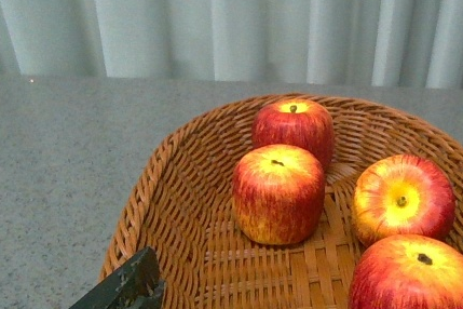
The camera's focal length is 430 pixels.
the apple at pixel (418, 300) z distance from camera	19.0 centimeters.
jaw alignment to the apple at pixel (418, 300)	4.7 centimeters right; 7.9 centimeters down.
